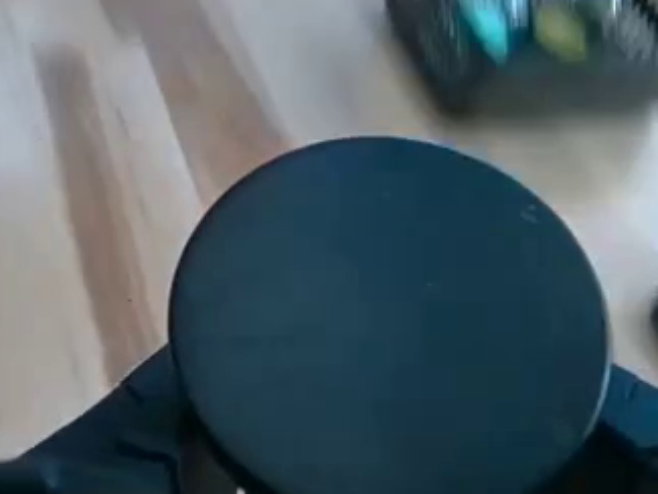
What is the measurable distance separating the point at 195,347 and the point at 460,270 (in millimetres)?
30

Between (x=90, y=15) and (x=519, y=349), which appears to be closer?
(x=519, y=349)

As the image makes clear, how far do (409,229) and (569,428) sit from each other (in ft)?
0.085

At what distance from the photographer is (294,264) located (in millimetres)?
71

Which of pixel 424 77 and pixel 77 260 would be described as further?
pixel 424 77

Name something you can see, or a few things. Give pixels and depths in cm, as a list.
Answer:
- black cap (389, 326): 6.9 cm

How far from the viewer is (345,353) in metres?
0.067

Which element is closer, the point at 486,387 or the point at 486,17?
the point at 486,387

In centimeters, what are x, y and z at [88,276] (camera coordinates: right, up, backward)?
(-7.7, -0.9, -20.8)

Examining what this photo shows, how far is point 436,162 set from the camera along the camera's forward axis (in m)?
0.079

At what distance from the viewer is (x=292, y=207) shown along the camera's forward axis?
7.4cm

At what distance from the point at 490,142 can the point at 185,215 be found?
142mm

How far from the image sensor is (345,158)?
0.078 m

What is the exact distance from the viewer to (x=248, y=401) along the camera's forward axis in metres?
0.064

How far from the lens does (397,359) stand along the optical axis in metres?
0.067

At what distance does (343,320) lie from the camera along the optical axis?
0.068m

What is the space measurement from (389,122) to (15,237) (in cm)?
15.7

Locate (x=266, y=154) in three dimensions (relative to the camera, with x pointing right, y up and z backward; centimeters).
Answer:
(-2.5, 3.6, -25.4)
